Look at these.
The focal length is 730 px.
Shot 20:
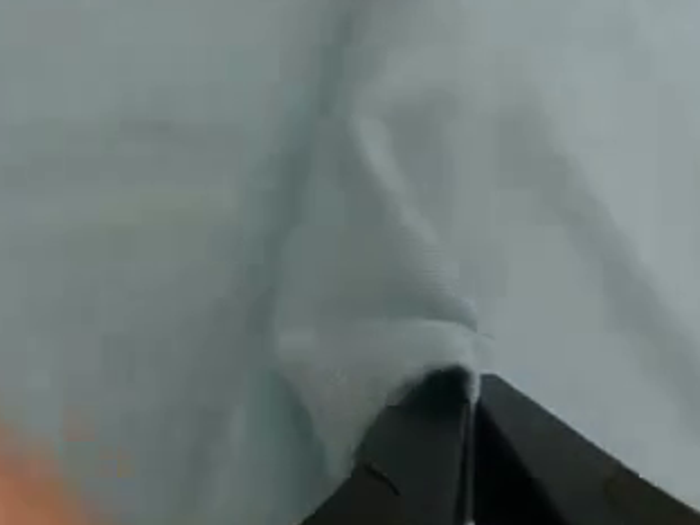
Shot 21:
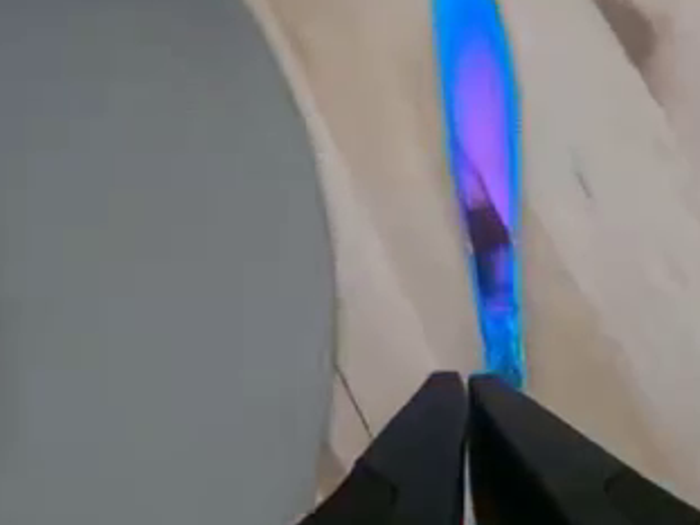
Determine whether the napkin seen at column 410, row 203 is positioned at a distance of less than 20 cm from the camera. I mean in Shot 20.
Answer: Yes.
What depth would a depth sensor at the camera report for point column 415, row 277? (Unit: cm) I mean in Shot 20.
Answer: 14.4 cm.
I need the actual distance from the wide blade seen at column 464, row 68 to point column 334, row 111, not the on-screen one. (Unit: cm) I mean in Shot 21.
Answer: 4.1 cm.
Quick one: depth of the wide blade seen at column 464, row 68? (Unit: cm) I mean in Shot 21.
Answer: 21.4 cm.
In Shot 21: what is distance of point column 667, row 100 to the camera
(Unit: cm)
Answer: 20.1 cm.
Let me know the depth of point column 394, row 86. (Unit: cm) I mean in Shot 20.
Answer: 14.7 cm.
